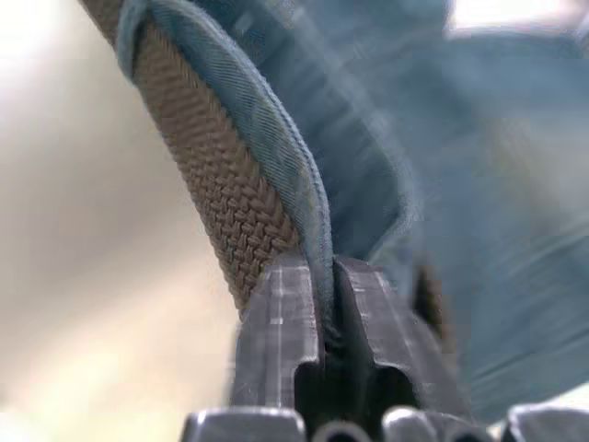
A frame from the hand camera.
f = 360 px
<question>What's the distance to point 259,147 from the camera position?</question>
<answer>About 12.6 cm.</answer>
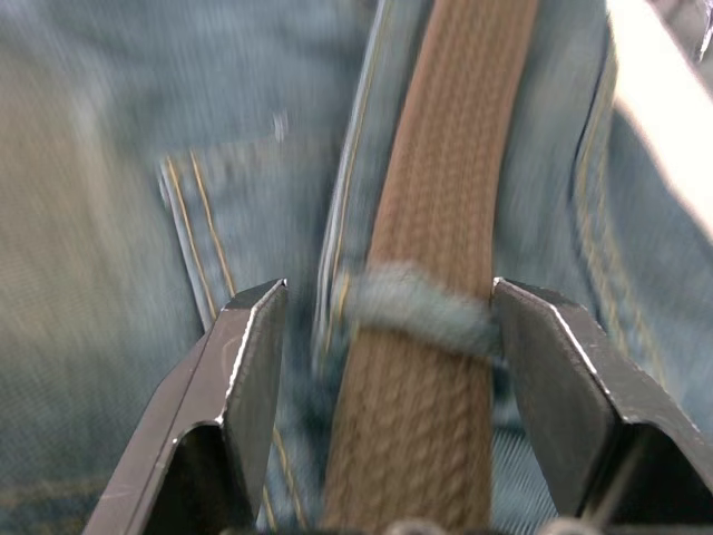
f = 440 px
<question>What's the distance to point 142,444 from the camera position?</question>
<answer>About 5.8 cm.</answer>
